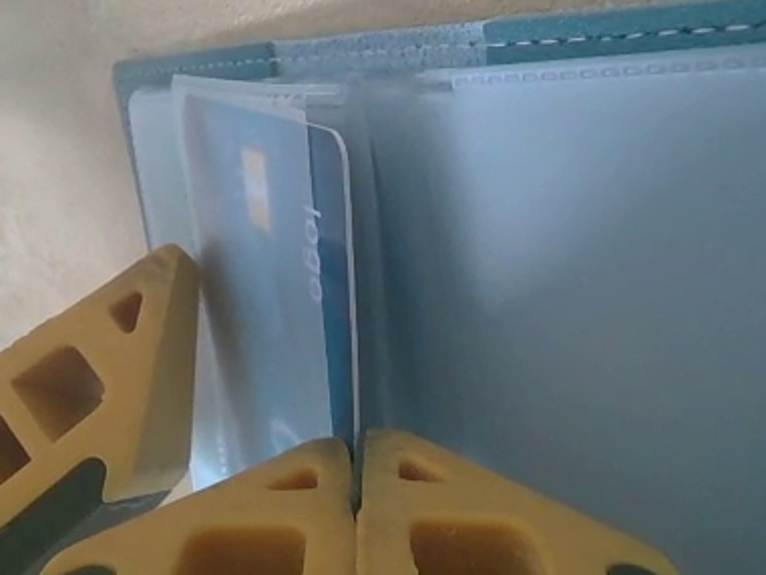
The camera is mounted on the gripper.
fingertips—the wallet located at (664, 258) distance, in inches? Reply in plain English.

Straight-line range from the fingertips to the wallet located at (664, 258): 1.7 in.

